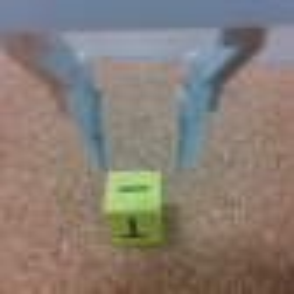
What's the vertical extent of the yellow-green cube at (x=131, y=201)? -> 0.037 meters.
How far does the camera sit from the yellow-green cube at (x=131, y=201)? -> 0.224 meters.
